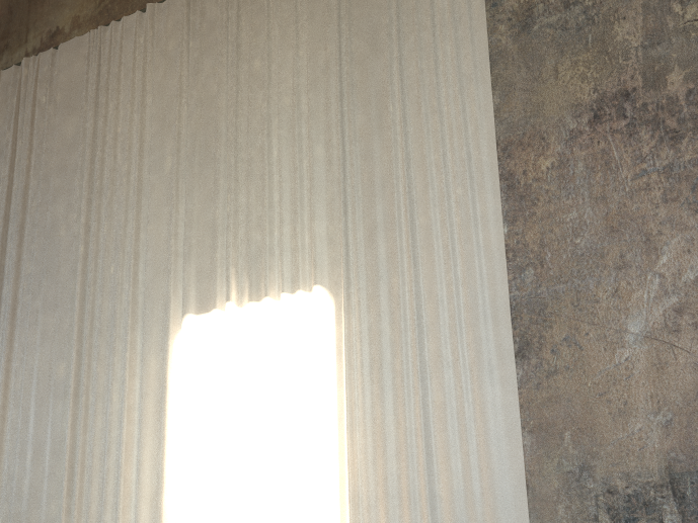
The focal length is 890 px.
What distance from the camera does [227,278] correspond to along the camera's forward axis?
9343 millimetres

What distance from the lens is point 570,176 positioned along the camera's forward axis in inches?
321

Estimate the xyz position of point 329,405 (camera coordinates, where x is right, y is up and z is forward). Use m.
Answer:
(-0.18, -1.36, 8.33)

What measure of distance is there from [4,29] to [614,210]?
30.8 feet

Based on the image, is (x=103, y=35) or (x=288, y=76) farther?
(x=103, y=35)

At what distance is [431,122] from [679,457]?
395 centimetres

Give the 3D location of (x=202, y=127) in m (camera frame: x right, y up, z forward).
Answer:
(-1.67, 1.50, 10.39)

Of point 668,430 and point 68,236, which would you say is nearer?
point 668,430

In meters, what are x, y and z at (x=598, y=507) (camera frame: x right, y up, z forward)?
(2.01, -1.98, 6.99)

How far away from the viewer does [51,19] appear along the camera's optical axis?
1272 cm

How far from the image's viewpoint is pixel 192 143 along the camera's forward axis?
10329mm

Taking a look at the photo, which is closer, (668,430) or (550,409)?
(668,430)

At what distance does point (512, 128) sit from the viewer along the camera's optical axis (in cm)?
862

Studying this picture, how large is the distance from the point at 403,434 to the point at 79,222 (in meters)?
5.21

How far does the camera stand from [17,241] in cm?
1121

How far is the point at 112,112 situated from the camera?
11170 mm

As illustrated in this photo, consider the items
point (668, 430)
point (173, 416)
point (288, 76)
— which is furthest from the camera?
point (288, 76)

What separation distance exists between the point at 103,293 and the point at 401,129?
3.91 m

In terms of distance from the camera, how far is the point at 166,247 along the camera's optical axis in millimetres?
10029

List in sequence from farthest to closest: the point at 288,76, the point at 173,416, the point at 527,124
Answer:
the point at 288,76 > the point at 173,416 > the point at 527,124

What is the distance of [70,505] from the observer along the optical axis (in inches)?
371

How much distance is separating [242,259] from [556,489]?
411cm

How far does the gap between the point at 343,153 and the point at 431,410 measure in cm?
290
